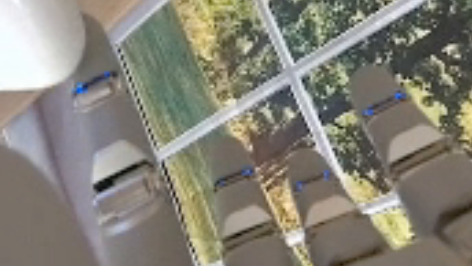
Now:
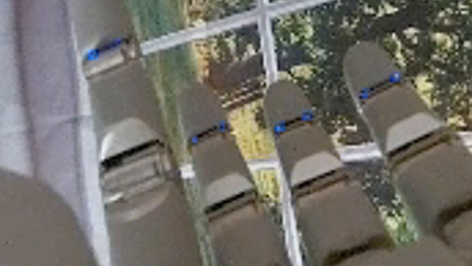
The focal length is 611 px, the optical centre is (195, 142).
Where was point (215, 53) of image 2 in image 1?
[254, 126]
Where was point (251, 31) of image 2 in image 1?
[284, 94]
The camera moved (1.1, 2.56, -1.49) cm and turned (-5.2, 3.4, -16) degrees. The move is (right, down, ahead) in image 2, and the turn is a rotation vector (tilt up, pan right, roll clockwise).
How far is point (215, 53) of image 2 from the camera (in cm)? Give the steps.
In image 1: (254, 126)
Lens distortion: small, but non-square pixels can throw off triangulation
Estimated depth ≈ 60.1 cm
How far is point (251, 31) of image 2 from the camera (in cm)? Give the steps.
In image 1: (284, 94)
Lens distortion: small, but non-square pixels can throw off triangulation
Estimated depth ≈ 57.3 cm
